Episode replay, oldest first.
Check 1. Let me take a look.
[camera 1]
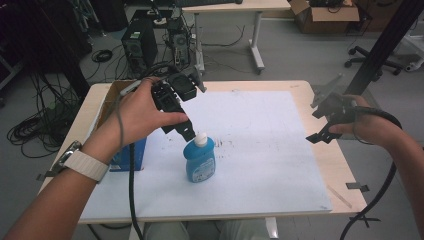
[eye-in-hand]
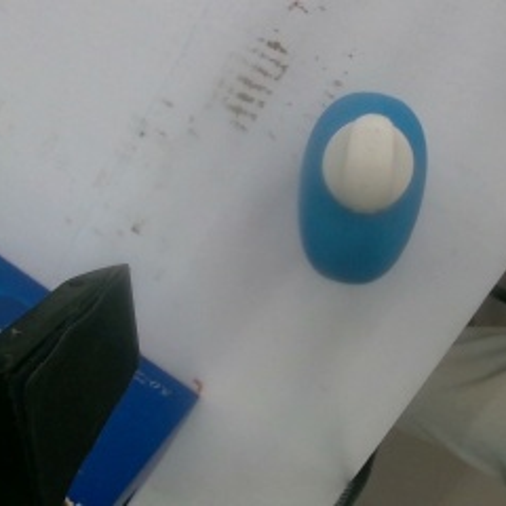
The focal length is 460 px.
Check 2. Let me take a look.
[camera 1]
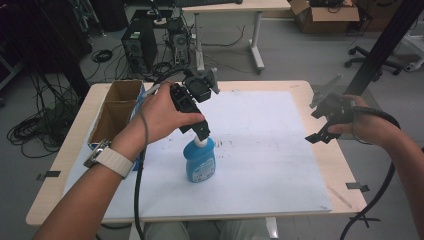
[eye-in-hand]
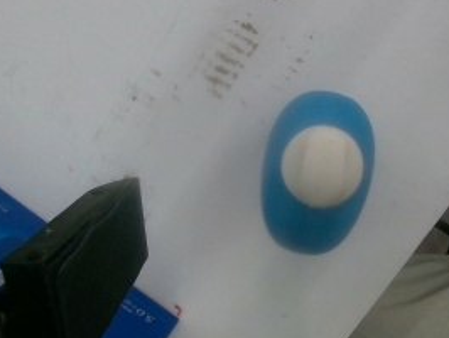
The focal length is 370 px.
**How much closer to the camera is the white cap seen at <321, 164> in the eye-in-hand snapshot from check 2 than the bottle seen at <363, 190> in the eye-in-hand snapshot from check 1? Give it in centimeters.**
2.2 centimetres

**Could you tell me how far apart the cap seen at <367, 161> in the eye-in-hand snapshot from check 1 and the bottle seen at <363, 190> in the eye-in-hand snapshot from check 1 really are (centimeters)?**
1.1 centimetres

